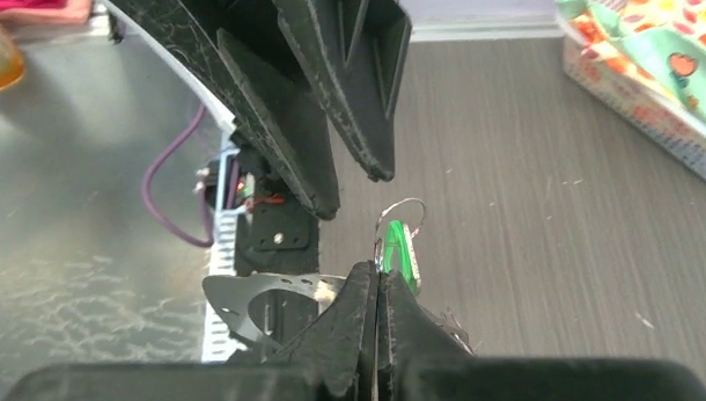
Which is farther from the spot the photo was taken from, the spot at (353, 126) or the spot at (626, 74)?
spot at (626, 74)
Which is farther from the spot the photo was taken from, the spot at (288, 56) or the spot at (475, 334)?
spot at (475, 334)
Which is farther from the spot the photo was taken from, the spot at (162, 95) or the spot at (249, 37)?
spot at (162, 95)
